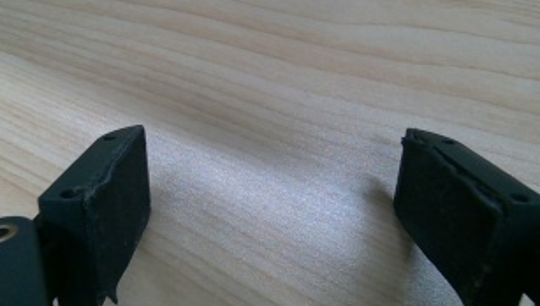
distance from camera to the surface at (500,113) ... 0.125 m
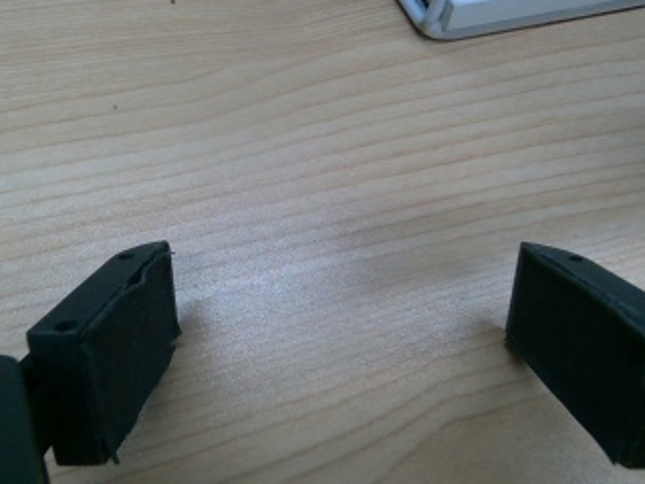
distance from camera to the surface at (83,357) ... 0.058 m
